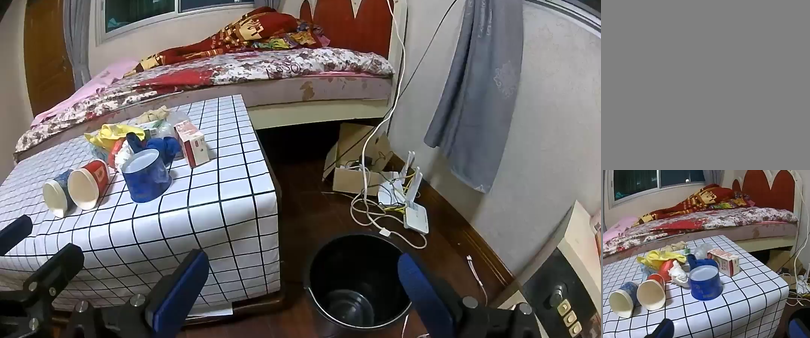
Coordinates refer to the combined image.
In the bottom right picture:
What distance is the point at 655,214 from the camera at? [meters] Depth: 1.455 meters.
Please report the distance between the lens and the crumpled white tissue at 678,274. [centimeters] I'd estimate 34.8 centimeters.
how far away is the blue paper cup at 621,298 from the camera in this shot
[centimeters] Close to 26.4 centimeters.
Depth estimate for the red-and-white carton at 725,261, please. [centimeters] About 36.2 centimeters from the camera.
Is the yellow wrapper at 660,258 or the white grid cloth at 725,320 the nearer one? Going with the white grid cloth.
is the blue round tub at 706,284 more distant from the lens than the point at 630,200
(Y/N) N
